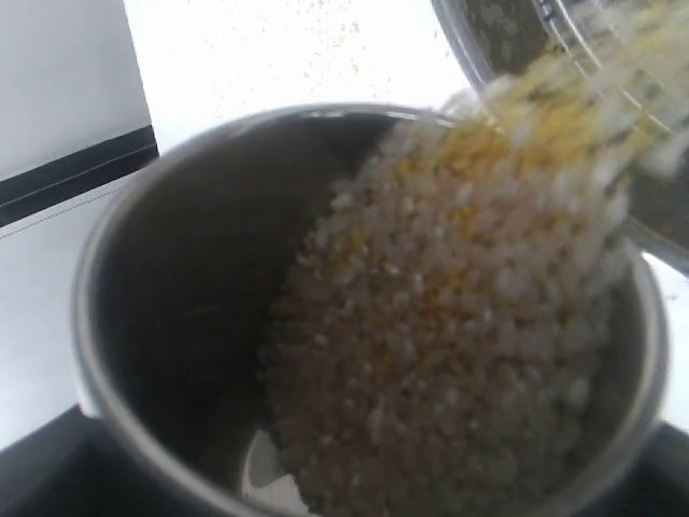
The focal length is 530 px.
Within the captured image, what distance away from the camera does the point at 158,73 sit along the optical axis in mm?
461

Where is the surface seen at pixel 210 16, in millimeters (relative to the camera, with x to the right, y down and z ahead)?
(-86, -141, 346)

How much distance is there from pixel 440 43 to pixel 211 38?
20.3 centimetres

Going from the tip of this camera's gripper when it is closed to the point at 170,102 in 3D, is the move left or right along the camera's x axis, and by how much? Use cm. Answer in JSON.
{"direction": "left", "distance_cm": 15.4}

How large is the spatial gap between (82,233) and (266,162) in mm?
1009

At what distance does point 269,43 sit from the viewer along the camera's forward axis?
1.005ft

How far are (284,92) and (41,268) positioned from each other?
85.7cm

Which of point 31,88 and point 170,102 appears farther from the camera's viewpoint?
point 31,88

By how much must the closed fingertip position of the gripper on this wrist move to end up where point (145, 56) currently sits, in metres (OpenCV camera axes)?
(-0.174, -0.187, 0.347)

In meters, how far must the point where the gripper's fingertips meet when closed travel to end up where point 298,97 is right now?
0.22

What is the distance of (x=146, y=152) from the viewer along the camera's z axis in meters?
1.03

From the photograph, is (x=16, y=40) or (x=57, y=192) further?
(x=57, y=192)

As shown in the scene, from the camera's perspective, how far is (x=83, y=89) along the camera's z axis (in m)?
0.91

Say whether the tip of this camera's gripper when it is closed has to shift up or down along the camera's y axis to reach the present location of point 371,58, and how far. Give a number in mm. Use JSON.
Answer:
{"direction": "up", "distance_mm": 113}

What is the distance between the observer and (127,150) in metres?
1.02

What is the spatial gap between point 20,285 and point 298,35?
35.98 inches

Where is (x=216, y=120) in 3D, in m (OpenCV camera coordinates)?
(-0.098, -0.089, 0.412)

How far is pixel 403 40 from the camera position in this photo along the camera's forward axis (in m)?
0.23

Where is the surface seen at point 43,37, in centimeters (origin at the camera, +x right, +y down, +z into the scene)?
(-45.5, -30.0, 81.3)

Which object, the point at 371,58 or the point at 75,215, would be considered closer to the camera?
the point at 371,58

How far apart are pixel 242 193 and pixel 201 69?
318 mm

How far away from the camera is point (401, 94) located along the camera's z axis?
0.793ft

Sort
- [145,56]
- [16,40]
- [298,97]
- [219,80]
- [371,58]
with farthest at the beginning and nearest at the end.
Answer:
[16,40], [145,56], [219,80], [298,97], [371,58]

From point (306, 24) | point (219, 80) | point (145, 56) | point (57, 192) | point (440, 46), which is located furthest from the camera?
point (57, 192)

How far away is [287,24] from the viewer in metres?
0.28

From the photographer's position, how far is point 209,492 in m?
0.06

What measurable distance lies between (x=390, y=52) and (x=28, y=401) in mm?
1025
